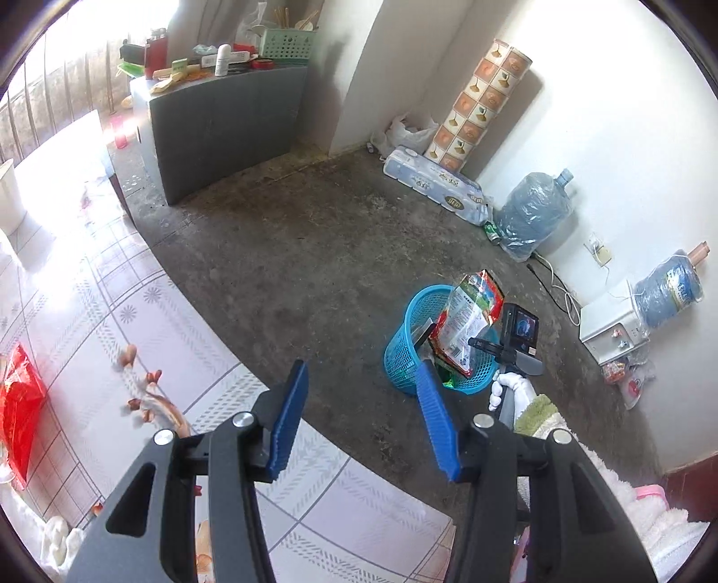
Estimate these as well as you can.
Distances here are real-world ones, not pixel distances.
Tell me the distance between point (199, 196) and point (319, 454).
37.4 inches
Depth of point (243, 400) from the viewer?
6.2 inches
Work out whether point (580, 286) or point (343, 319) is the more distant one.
point (580, 286)
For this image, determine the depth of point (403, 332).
21.9 inches
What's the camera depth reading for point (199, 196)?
31.3 inches
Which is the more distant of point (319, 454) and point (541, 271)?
point (541, 271)
